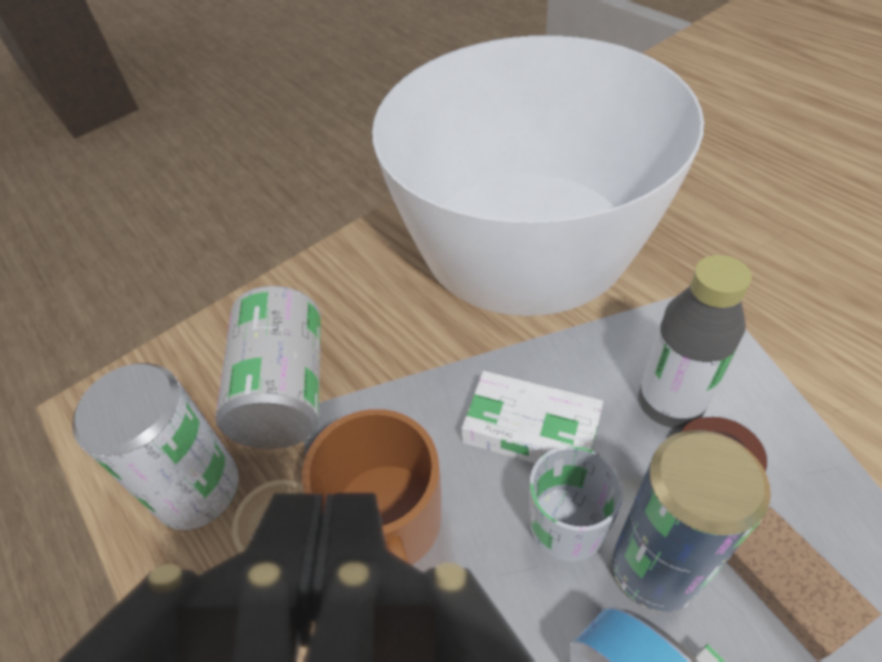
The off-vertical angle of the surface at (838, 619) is 90°.
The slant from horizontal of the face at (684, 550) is 90°.
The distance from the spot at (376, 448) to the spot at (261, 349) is 11.0 cm.
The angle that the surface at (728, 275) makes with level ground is 0°.
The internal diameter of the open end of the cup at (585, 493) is 5.0 cm.
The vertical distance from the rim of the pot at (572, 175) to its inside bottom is 13.0 cm.
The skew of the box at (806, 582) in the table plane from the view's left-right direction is 59°.
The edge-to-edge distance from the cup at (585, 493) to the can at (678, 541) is 0.5 cm.
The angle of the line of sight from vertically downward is 39°.
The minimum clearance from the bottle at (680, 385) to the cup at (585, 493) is 8.0 cm.
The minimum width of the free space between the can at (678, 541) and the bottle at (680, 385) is 8.0 cm.
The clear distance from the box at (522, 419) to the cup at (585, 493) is 1.1 cm.
